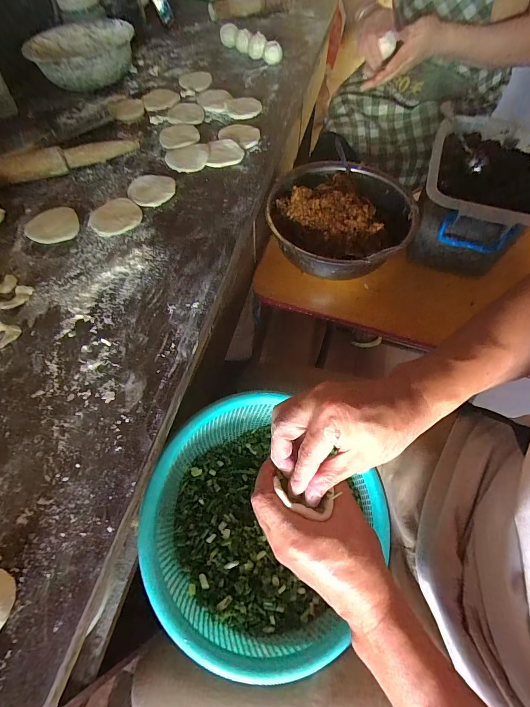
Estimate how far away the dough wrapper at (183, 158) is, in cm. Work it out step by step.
Edge pixels: (165, 162), (208, 152)
True span: about 7.4 cm
Span in pixels = sqrt((208 - 165)^2 + (162 - 152)^2) = 44 px
Focal length: about 330 px
Depth = focal length * true span / span in pixels = 330 * 7.4 / 44 = 55.5 cm
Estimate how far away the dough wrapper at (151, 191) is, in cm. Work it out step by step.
Edge pixels: (127, 191), (175, 191)
True span: about 7.6 cm
Span in pixels = 175 - 127 = 48 px
Depth = focal length * true span / span in pixels = 330 * 7.6 / 48 = 52.2 cm
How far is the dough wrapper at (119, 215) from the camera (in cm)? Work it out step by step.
Edge pixels: (90, 227), (140, 208)
True span: about 7.9 cm
Span in pixels = sqrt((140 - 90)^2 + (227 - 208)^2) = 53 px
Depth = focal length * true span / span in pixels = 330 * 7.9 / 53 = 49.2 cm
